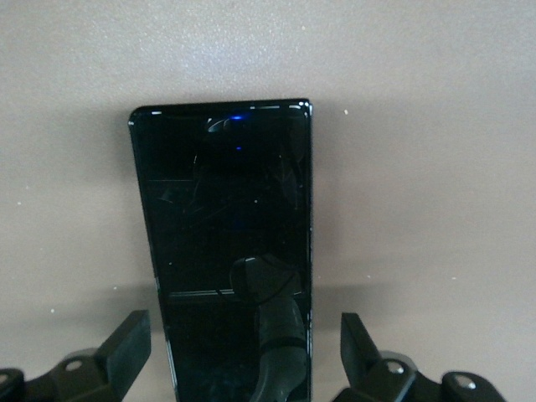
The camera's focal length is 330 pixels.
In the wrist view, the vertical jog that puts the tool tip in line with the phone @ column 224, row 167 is 77 millimeters up.
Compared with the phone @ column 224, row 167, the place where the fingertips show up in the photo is lower.
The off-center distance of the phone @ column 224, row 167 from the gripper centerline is 8 millimeters left.
